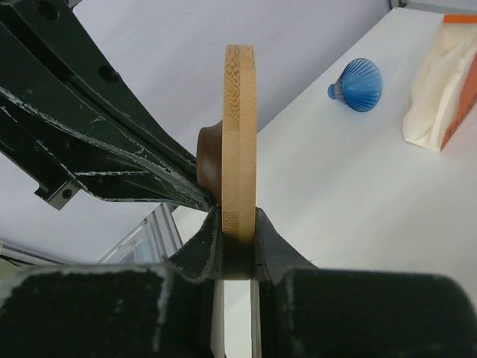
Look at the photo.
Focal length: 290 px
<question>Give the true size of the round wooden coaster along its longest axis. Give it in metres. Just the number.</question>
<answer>0.074</answer>
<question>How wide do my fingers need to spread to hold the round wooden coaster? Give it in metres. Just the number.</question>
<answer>0.012</answer>
